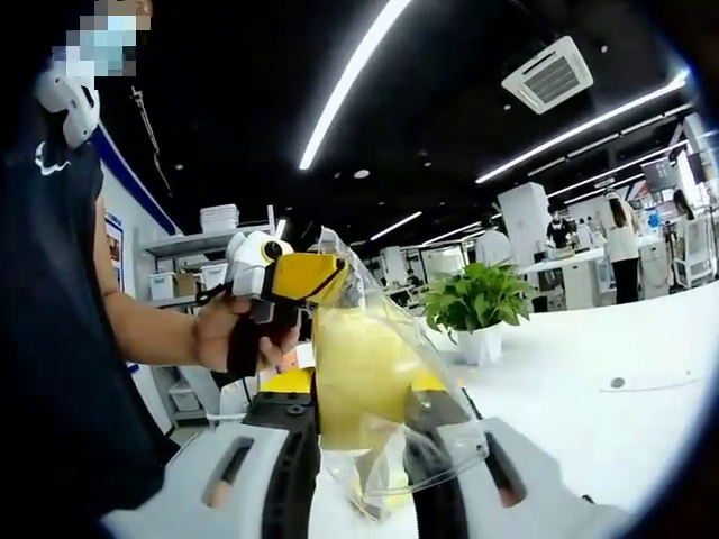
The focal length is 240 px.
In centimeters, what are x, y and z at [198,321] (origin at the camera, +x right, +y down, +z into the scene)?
(-18.0, 6.3, 21.2)

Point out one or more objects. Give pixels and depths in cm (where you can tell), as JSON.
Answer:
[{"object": "clear plastic bag", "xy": [351, 256]}, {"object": "yellow silicone block", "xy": [357, 371], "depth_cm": 8.2}, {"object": "potted plant", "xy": [478, 303], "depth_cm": 55.3}, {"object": "white table", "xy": [607, 427]}]

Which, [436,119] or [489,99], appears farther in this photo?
[436,119]

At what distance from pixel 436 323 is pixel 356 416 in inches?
27.54

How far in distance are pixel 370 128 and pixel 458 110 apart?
3.670ft

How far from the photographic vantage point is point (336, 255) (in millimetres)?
142

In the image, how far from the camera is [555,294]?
8.969 ft

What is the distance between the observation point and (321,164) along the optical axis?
3.130 m

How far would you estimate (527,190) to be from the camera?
167.38 inches

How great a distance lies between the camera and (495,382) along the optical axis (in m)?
0.485

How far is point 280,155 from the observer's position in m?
2.695

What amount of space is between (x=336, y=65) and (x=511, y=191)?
16.180 feet

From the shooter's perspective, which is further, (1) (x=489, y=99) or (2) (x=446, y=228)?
(2) (x=446, y=228)

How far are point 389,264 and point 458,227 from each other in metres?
2.139

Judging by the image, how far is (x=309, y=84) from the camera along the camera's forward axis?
1.668 m

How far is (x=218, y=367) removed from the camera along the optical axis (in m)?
0.208

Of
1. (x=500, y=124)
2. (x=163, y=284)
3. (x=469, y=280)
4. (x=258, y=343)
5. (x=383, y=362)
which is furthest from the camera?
(x=500, y=124)

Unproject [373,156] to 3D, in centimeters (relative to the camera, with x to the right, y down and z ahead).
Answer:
(18.0, -154.8, 312.7)
